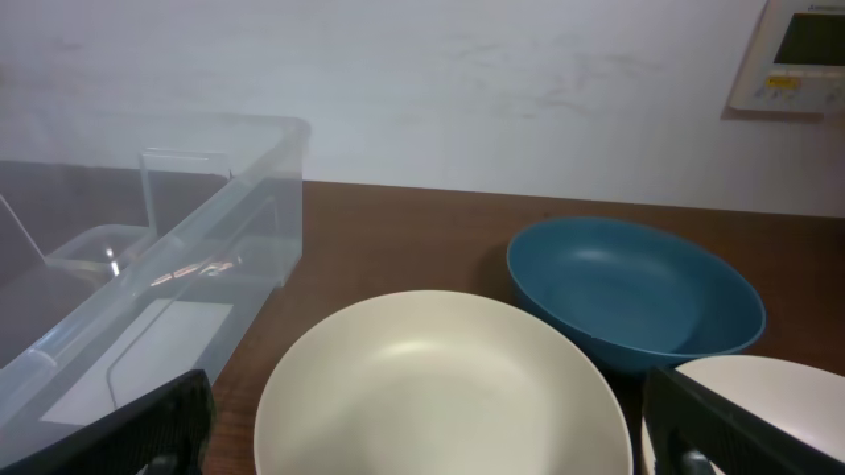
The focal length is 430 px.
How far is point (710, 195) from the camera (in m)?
0.60
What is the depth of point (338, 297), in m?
0.40
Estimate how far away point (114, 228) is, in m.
0.47
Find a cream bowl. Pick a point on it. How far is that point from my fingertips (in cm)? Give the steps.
Where the fingertips would meet: at (417, 393), depth: about 9.5 cm
Cream bowl: at (442, 395), depth: about 29.9 cm
Ahead = object depth - fingertip depth = 29.9 - 9.5 = 20.4 cm
Right of the fingertips: about 1.7 cm
Down from the fingertips: about 7.6 cm
Total distance = sqrt(ahead^2 + right^2 + down^2) = sqrt(20.4^2 + 1.7^2 + 7.6^2) = 21.8 cm
